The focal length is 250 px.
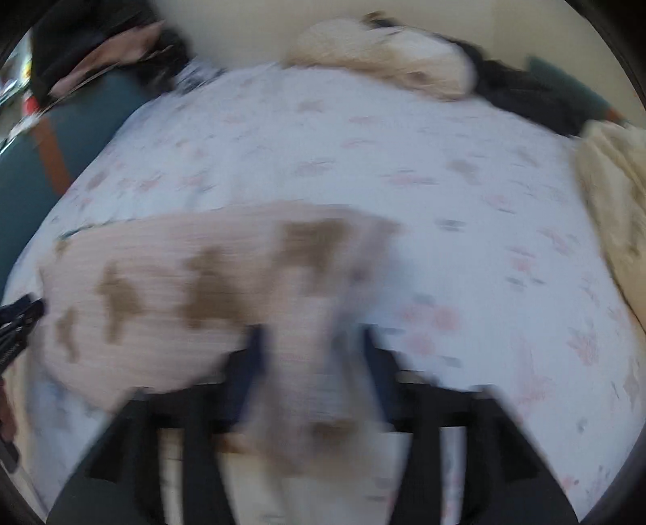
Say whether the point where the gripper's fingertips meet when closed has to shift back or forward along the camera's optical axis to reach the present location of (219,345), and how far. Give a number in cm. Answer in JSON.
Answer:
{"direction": "back", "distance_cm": 3.5}

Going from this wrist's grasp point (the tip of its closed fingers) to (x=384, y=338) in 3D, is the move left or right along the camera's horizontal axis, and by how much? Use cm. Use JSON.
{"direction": "right", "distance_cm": 3.9}

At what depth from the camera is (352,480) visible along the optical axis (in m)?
0.10

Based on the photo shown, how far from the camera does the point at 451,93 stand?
0.39m

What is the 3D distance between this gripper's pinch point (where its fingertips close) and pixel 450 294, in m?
0.09

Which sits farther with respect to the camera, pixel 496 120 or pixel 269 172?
pixel 496 120

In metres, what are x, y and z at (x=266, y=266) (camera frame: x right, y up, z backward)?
(-0.021, 0.001, -0.108)

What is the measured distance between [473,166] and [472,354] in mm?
228

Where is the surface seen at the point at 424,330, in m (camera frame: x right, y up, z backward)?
(0.066, -0.036, -0.135)

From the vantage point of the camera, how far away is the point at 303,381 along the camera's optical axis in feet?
0.28

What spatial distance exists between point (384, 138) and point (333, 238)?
0.23 metres

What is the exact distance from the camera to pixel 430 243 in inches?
6.67

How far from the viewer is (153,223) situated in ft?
0.40

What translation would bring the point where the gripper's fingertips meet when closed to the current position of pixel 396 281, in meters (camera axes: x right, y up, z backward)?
(0.052, 0.028, -0.025)

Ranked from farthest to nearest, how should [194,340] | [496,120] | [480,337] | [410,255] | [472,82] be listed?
[472,82] → [496,120] → [410,255] → [480,337] → [194,340]

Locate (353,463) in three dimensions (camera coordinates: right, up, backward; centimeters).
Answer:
(2.1, -10.0, -9.8)

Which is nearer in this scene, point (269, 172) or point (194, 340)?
point (194, 340)

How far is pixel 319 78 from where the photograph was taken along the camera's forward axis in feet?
1.50

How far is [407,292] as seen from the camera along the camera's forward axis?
14.9cm

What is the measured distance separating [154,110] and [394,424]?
79.0cm

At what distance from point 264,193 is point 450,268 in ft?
0.57

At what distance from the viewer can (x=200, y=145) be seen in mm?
306

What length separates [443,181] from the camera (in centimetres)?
21.4

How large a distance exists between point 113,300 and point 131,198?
22.0 cm

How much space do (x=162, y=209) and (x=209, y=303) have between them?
7.46 inches

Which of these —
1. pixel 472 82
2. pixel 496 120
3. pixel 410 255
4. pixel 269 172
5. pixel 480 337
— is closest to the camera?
pixel 480 337

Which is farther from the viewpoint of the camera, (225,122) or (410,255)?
(225,122)
